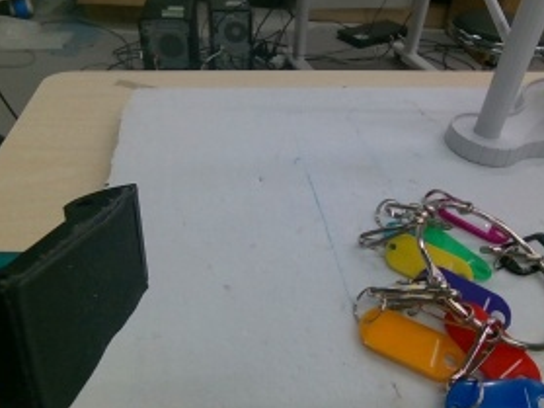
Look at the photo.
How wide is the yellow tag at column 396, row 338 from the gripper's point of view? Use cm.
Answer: 1.9 cm or so.
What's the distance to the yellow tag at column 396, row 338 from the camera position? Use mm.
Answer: It's roughly 192 mm from the lens.
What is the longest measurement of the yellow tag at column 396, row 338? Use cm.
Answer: I'd guess 4.7 cm.
